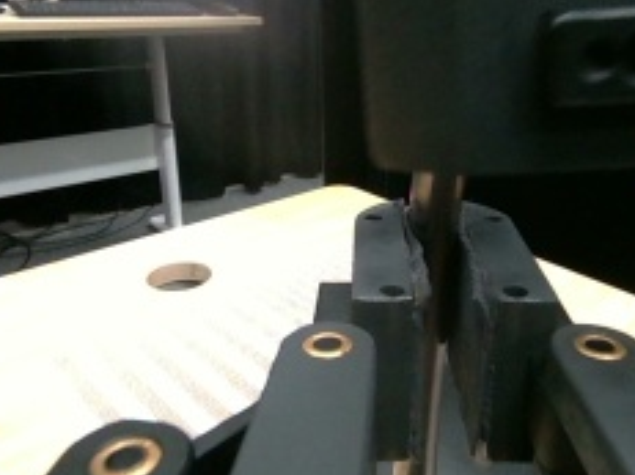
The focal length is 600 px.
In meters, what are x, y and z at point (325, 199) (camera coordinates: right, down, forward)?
(0.010, -0.041, 0.639)

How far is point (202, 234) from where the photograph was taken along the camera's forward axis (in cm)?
55.3

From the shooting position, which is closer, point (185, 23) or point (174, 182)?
point (185, 23)

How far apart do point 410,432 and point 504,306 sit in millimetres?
23

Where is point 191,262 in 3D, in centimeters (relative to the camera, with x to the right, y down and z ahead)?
(-10.3, 2.0, 50.3)

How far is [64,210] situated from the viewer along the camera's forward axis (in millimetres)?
2152

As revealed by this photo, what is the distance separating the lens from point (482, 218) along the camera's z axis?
0.350ft

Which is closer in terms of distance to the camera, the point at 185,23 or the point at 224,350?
the point at 224,350

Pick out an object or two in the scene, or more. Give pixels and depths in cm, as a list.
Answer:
- thin metal utensil [435, 210]: 9.4 cm

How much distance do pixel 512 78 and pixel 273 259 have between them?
17.85 inches

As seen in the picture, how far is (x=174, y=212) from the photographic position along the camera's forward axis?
2029 mm

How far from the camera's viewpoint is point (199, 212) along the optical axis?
227.4 centimetres

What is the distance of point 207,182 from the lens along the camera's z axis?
239.2cm

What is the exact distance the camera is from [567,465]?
2.73 inches

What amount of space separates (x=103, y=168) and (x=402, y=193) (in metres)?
0.936

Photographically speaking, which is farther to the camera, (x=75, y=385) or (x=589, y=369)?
(x=75, y=385)

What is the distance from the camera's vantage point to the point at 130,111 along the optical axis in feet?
6.637

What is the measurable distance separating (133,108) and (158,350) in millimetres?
1780
